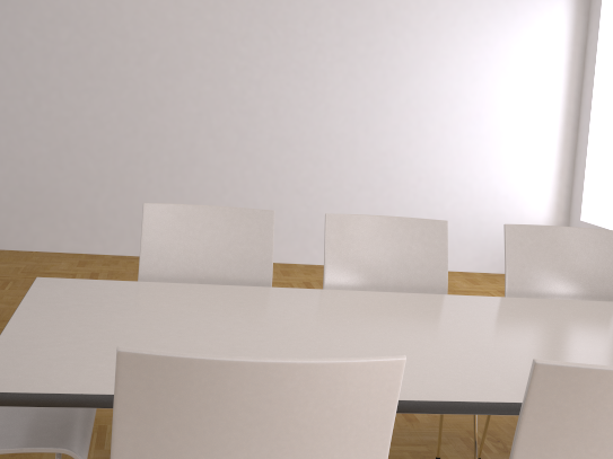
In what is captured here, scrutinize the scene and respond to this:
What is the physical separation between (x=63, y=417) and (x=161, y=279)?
1029 millimetres

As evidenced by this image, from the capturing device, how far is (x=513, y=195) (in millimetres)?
8408

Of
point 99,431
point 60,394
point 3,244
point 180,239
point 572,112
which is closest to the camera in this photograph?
point 60,394

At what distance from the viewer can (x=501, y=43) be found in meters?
8.21

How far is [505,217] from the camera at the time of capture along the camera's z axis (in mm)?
8426

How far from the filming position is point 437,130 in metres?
8.23

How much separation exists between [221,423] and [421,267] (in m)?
2.17

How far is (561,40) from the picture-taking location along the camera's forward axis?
27.2 ft

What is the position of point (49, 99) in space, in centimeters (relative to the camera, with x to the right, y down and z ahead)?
(-197, -100, 775)

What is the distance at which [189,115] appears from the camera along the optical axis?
7.92m

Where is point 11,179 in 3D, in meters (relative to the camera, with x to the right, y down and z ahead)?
(-2.25, -0.39, 7.80)

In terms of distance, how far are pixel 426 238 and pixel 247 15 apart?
4.54 m

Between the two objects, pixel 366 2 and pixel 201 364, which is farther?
pixel 366 2

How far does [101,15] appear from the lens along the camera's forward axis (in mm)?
7716

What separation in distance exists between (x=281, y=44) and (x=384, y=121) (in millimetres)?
1045

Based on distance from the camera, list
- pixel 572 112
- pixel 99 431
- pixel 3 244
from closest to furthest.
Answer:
pixel 99 431
pixel 3 244
pixel 572 112

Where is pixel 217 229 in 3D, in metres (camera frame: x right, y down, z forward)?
(-0.32, 0.00, 3.67)

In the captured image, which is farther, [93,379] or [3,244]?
[3,244]

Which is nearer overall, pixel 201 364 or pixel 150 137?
pixel 201 364

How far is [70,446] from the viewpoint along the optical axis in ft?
7.99

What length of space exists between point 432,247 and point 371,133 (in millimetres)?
4472

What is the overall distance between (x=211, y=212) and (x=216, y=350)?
1.29 metres

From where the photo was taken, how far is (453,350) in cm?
261
